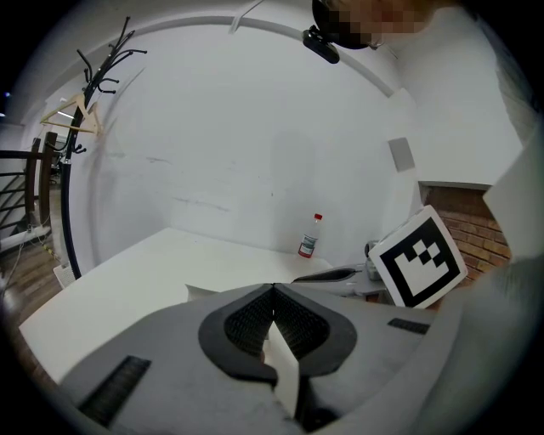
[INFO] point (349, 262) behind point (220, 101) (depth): 274 mm.
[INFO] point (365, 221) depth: 718 mm.
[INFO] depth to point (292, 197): 605 mm.
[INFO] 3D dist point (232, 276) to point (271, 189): 399 mm.
